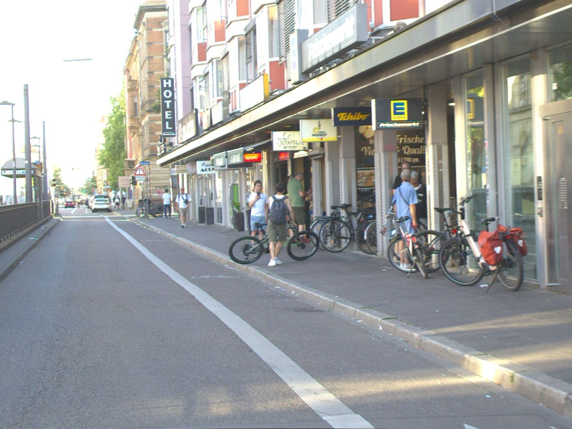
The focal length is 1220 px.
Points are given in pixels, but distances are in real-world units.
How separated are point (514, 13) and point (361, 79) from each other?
7.53 meters

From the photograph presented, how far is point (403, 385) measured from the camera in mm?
9786

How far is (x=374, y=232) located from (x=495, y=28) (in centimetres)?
1012

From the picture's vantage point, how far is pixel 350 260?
24665mm

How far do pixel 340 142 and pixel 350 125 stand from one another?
355cm

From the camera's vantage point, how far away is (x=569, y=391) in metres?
8.55

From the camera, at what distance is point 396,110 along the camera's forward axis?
65.1 ft

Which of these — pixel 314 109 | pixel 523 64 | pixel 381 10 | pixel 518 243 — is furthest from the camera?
pixel 314 109

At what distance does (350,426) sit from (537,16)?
6255 mm

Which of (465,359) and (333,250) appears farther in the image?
(333,250)

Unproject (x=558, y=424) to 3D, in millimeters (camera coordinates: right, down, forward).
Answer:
(1823, 1395, 8195)

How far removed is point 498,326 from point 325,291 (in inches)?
231

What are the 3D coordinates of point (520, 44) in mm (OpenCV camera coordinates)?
(2710, -1953, 14128)

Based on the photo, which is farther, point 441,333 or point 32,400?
point 441,333

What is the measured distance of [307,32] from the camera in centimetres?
2912

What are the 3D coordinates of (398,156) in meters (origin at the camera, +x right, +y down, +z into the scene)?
(2.13, -1.09, 23.16)

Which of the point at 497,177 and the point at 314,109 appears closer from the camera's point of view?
the point at 497,177

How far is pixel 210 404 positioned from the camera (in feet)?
30.0

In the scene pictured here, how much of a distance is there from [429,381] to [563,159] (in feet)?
18.4

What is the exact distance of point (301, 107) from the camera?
88.9ft

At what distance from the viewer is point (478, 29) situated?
14376 millimetres

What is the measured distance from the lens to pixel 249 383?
10124 mm

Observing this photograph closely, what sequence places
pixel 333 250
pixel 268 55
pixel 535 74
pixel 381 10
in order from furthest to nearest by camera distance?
pixel 268 55 → pixel 333 250 → pixel 381 10 → pixel 535 74
